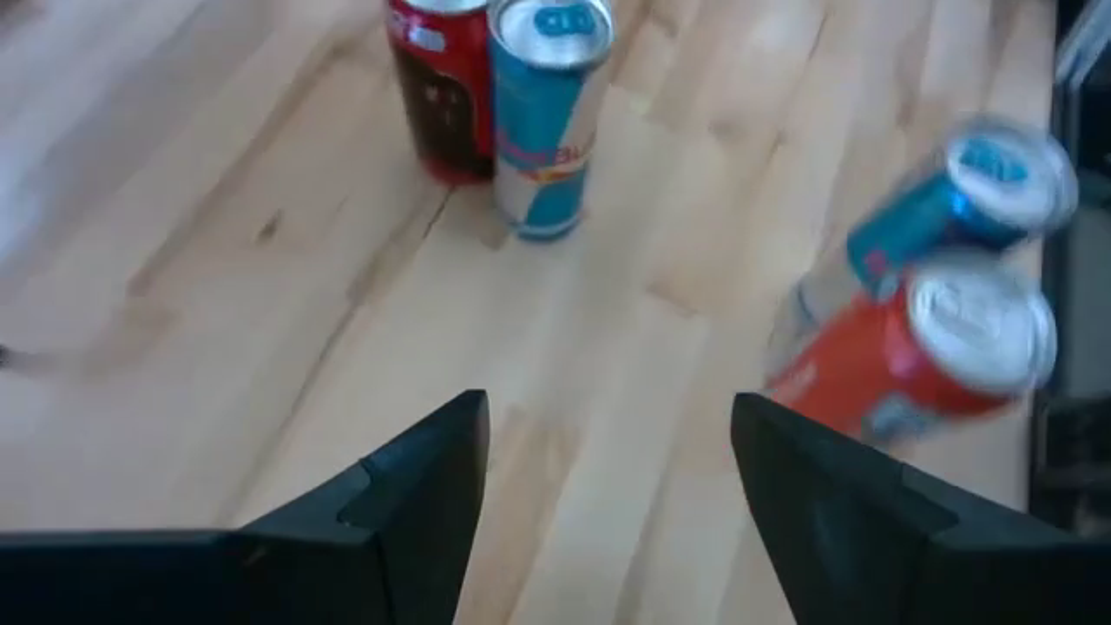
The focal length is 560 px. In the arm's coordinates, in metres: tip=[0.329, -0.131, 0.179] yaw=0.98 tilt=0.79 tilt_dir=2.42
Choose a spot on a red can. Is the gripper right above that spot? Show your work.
Red can: pixel (464, 85)
Where the gripper would land: (534, 515)
Error right in the image ≈ -0.044 m
Error up in the image ≈ 0.186 m
Image right, in the arm's axes = (cos(yaw), sin(yaw)) = (cos(0.98), sin(0.98)) = (0.557, 0.830)
Image up, in the arm's axes = (-sin(yaw), cos(yaw)) = (-0.830, 0.557)
Move = error right × image right + error up × image up = -0.044 × (0.557, 0.830) + 0.186 × (-0.830, 0.557) = (-0.179, 0.067) m
Goal = tip + move = (0.329, -0.131) + (-0.179, 0.067) = (0.150, -0.064) m
Length of the move = √((-0.179)² + 0.067²) = 0.191 m
Lined up (within 0.02 m)? 0.191 ≥ 0.02, so no
